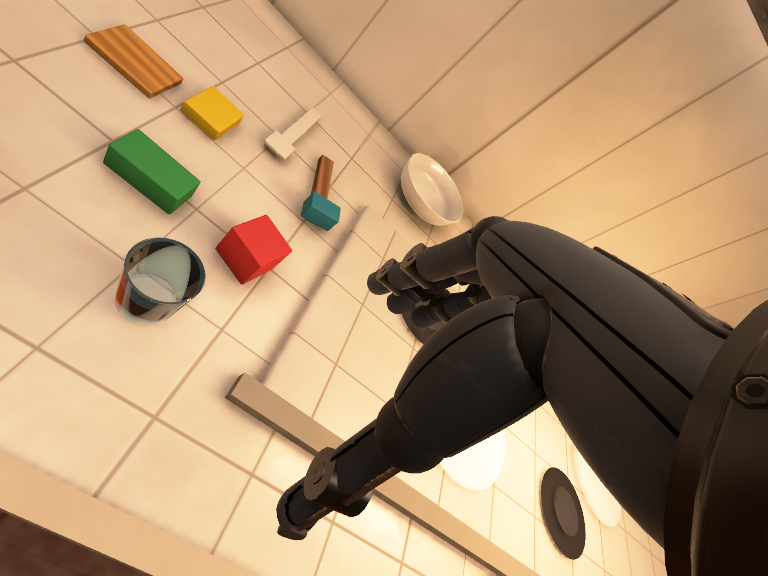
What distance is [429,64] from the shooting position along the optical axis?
0.703m

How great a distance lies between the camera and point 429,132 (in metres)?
0.784

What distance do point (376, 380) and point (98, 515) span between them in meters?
0.290

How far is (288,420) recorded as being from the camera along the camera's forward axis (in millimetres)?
392

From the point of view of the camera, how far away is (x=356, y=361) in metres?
0.481

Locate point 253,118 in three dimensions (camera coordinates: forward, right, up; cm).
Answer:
(55.6, -18.4, 23.9)

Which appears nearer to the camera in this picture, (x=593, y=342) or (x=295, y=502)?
(x=593, y=342)

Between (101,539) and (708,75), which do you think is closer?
(101,539)

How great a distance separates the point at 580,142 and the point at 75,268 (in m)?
0.771

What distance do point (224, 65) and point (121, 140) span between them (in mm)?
254

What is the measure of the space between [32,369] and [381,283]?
290 millimetres

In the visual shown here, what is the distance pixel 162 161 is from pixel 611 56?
2.195 feet

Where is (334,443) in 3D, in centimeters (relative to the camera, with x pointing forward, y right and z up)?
(41.6, -5.2, -16.4)

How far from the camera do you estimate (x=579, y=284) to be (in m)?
0.075

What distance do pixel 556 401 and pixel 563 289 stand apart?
0.021 metres

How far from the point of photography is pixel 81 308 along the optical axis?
32.7cm

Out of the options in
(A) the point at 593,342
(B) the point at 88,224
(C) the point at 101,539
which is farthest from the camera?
(B) the point at 88,224

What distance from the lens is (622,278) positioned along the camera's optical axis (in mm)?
74

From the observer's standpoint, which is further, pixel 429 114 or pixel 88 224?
pixel 429 114

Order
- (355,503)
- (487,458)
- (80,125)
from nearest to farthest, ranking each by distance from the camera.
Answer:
(355,503)
(80,125)
(487,458)

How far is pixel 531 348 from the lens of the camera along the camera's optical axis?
0.076 m

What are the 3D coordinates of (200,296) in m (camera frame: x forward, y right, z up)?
(0.399, -0.186, -0.009)

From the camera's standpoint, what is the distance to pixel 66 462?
283mm
